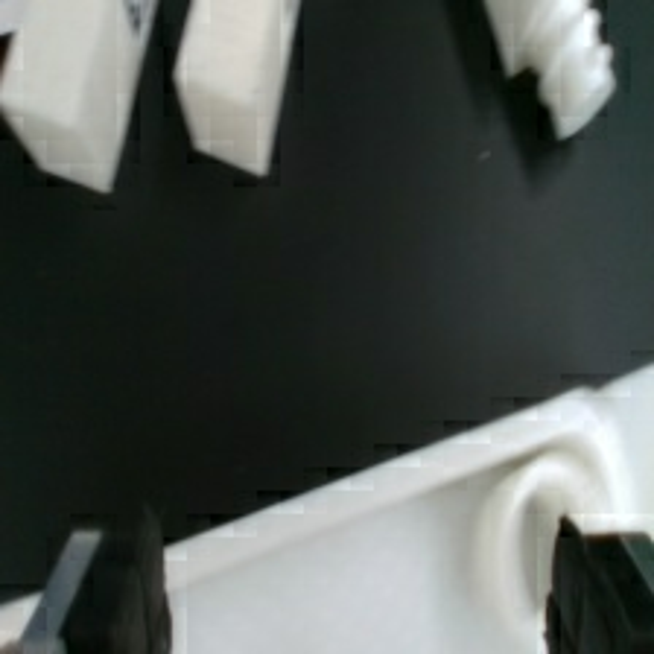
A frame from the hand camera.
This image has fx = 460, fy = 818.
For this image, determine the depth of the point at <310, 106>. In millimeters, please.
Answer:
202
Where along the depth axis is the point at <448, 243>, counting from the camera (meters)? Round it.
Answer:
0.19
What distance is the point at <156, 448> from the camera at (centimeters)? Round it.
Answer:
18
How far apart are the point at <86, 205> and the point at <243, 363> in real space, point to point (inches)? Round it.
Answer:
3
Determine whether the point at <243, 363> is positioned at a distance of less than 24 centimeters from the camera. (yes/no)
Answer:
yes
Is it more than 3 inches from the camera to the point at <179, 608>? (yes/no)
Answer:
yes
